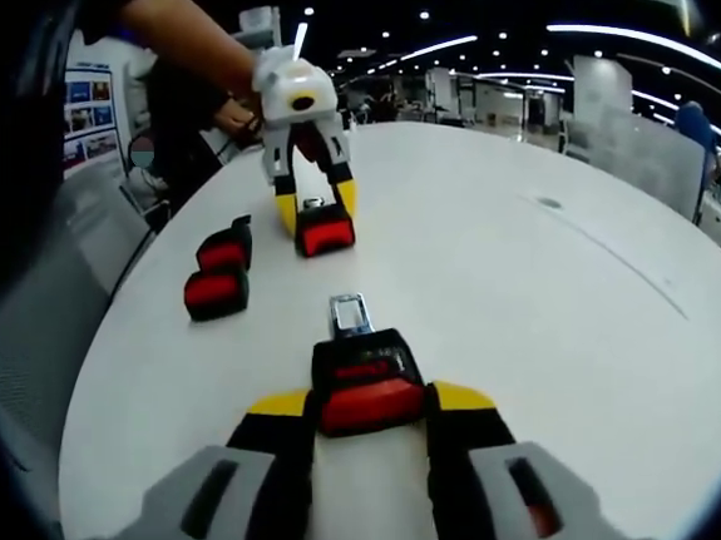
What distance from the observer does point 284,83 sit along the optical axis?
19.1 centimetres

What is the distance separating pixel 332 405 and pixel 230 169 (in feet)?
2.921

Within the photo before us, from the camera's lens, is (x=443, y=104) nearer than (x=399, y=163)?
No

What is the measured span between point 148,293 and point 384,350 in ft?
0.867

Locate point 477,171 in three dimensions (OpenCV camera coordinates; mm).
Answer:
(224, -192, 452)

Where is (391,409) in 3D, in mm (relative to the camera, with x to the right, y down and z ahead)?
(13, 58, 100)

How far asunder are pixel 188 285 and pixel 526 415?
9.24 inches

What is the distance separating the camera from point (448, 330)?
15.5cm

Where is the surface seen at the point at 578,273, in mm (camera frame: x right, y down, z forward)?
(196, 3, 179)

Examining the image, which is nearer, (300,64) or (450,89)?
(300,64)

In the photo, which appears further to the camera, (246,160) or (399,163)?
(246,160)

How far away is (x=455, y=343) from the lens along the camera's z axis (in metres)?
0.146

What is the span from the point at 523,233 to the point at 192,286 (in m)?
0.312

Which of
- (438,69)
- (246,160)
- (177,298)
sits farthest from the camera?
(438,69)

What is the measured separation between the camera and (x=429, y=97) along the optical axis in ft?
16.561

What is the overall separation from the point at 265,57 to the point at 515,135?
6054 mm

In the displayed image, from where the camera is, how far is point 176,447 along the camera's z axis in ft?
0.312

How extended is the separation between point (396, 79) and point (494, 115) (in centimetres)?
242.1

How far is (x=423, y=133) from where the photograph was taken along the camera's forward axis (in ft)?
3.114

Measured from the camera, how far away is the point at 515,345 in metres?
0.136

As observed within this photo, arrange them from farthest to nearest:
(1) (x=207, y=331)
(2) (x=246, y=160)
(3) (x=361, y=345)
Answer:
(2) (x=246, y=160) → (1) (x=207, y=331) → (3) (x=361, y=345)

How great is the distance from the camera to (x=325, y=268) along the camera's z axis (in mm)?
224

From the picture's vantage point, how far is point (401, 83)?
506.9cm
